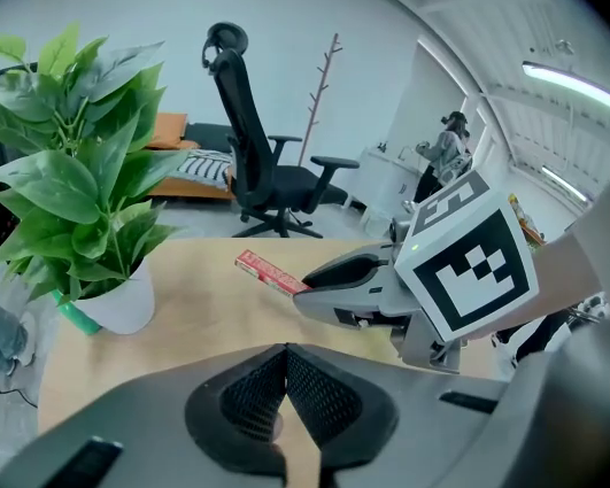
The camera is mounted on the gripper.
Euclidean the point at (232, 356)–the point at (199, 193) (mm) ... 1318
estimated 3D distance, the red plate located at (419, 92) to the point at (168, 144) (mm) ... Not in the image
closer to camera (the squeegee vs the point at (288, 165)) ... Not visible
